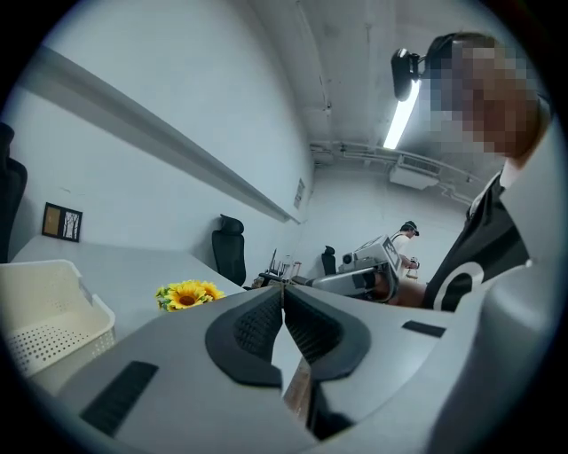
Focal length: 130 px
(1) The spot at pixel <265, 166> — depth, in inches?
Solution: 52.0 in
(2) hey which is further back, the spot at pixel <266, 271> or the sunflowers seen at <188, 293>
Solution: The spot at pixel <266, 271>
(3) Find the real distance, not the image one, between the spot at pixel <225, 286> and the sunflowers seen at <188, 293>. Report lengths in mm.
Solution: 411 mm
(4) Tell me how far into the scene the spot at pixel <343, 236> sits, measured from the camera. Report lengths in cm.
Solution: 261.8 cm
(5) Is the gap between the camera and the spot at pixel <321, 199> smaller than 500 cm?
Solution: Yep
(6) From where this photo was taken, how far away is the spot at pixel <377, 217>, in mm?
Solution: 2448 mm
